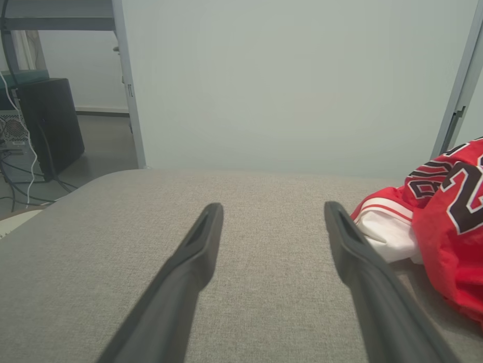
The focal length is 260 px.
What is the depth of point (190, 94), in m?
0.753
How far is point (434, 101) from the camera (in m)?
0.754
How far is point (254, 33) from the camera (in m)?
0.680
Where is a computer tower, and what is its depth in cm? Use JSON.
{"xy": [43, 97], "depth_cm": 119.4}
